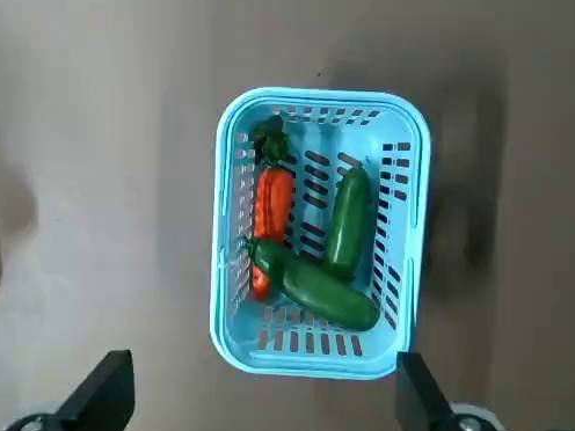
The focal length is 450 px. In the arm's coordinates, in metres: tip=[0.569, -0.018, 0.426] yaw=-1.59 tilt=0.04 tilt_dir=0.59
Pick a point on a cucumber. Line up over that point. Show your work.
Cucumber: at (312, 289)
Spot straight below the gripper: (295, 215)
Error right in the image ~ 0.020 m
Error up in the image ~ -0.076 m
Image right, in the arm's axes = (cos(yaw), sin(yaw)) = (cos(-1.59), sin(-1.59)) = (-0.019, -1.000)
Image up, in the arm's axes = (-sin(yaw), cos(yaw)) = (1.000, -0.019)
Move = error right * image right + error up * image up = 0.020 * (-0.019, -1.000) + (-0.076) * (1.000, -0.019) = (-0.076, -0.019) m
Target = tip + move = (0.569, -0.018) + (-0.076, -0.019) = (0.493, -0.037) m
Distance to move = sqrt((-0.076)**2 + (-0.019)**2) = 0.078 m
Lined up before the move (within 0.02 m)? 0.078 >= 0.02, so no
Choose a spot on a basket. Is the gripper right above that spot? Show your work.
Basket: at (339, 130)
Spot straight below the gripper: (295, 215)
Error right in the image ~ 0.056 m
Error up in the image ~ 0.107 m
Image right, in the arm's axes = (cos(yaw), sin(yaw)) = (cos(-1.59), sin(-1.59)) = (-0.019, -1.000)
Image up, in the arm's axes = (-sin(yaw), cos(yaw)) = (1.000, -0.019)
Move = error right * image right + error up * image up = 0.056 * (-0.019, -1.000) + 0.107 * (1.000, -0.019) = (0.106, -0.058) m
Target = tip + move = (0.569, -0.018) + (0.106, -0.058) = (0.675, -0.076) m
Distance to move = sqrt(0.106**2 + (-0.058)**2) = 0.121 m
Lined up (within 0.02 m)? 0.121 >= 0.02, so no
